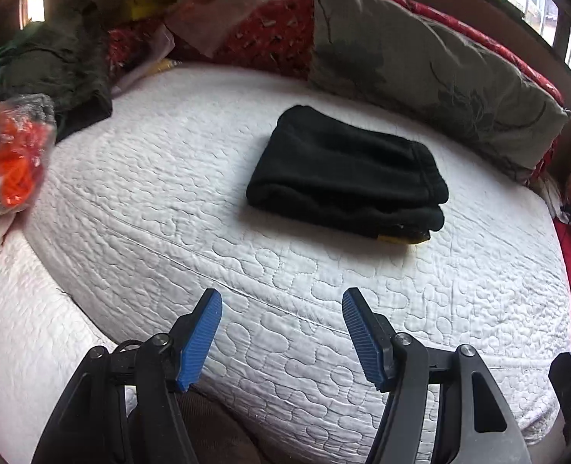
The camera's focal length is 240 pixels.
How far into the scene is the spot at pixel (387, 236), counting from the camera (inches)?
8.8 in
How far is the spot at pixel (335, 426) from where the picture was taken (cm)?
15.7 cm
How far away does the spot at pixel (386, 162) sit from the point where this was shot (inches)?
9.3 in
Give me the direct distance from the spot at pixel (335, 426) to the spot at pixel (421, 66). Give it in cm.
58.1 cm
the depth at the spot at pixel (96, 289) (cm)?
20.2 cm
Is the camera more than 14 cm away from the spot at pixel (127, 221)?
Yes
